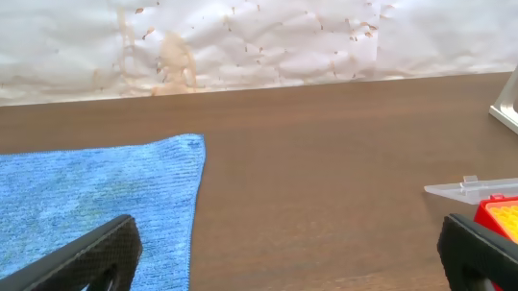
TCP advance needed to reach the cloth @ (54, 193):
19.4 centimeters.
gripper lateral delta to the cloth:
Left by 27.8 centimeters.
